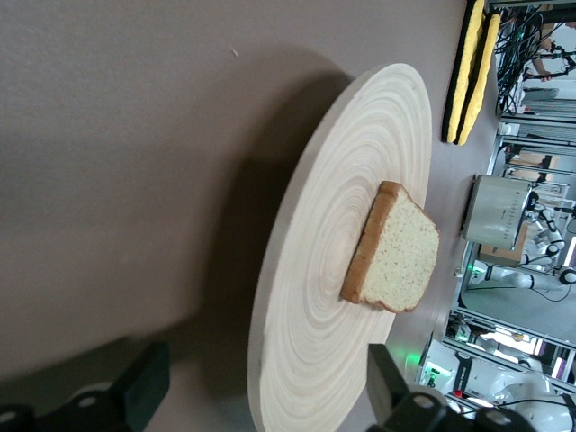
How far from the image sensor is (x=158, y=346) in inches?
5.64

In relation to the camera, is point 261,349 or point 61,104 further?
point 261,349

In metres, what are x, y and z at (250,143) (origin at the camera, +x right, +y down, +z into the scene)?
(-0.020, -0.039, 0.176)

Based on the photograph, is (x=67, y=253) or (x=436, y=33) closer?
(x=67, y=253)

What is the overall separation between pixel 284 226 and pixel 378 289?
19.9 cm

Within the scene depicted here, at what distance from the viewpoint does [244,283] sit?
200 mm

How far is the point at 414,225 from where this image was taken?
0.349 metres

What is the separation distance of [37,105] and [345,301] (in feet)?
0.878

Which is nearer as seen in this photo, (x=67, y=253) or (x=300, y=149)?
(x=67, y=253)

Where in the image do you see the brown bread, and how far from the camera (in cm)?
(396, 256), 33.9 cm

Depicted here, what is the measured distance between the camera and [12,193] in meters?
0.094

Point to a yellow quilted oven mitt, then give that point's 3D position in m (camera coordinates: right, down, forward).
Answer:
(472, 72), at (0.310, -0.251, 0.589)

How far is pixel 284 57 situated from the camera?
0.587ft

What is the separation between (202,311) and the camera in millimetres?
175

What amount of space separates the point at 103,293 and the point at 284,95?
0.433 feet

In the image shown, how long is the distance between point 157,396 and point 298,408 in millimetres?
149

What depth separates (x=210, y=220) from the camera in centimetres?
16.5

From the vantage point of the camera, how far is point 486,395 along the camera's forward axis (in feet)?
3.693

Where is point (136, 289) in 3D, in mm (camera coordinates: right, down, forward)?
(-61, 27, 136)

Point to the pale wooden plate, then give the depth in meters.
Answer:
[342, 270], 0.295 meters
